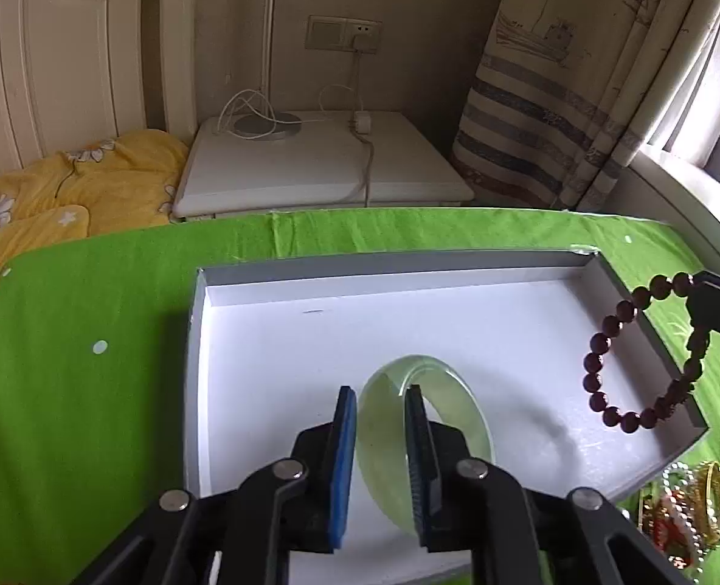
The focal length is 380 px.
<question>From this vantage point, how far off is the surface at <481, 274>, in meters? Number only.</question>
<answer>0.247</answer>
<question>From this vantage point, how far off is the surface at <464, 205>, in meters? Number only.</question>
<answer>0.684</answer>
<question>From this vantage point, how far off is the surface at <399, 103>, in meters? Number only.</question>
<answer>0.899</answer>
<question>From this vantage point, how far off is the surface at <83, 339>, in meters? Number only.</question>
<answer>0.188</answer>
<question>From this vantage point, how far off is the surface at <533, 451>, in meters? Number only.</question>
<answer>0.174</answer>
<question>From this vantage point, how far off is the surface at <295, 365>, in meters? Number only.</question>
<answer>0.197</answer>
